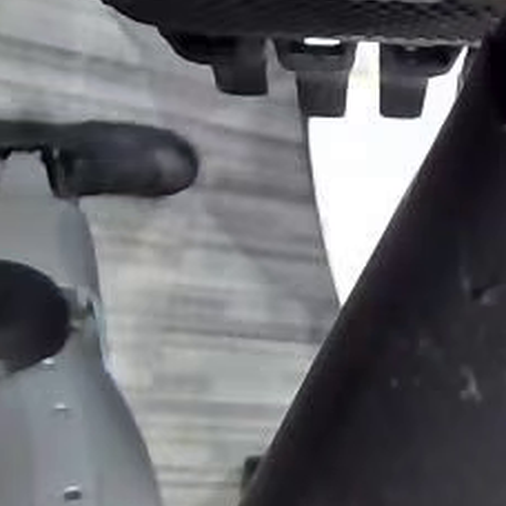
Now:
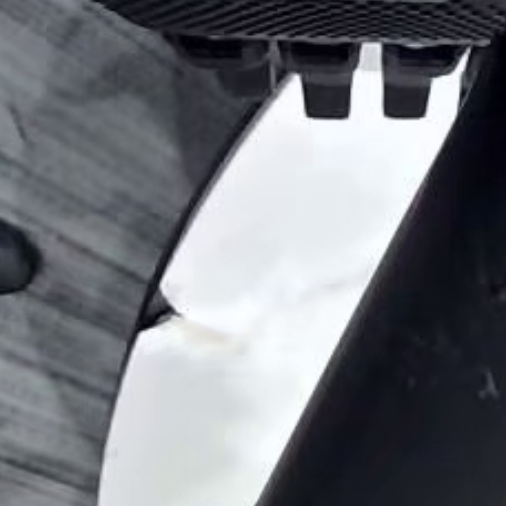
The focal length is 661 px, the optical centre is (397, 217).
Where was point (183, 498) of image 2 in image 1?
hidden
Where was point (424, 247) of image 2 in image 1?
on the gripper
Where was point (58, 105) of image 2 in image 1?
out of view
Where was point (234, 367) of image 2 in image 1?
hidden
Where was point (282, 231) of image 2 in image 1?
out of view
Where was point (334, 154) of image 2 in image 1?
out of view
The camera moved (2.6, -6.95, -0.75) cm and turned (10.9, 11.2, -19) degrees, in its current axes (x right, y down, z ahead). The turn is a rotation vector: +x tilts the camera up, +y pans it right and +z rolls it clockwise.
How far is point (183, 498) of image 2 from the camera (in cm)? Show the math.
Match in image 1: hidden, so can't triangulate
Estimated depth: about 32.2 cm
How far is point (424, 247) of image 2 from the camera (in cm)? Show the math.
Match in image 1: it moves with the camera, so can't triangulate
Estimated depth: about 6.0 cm
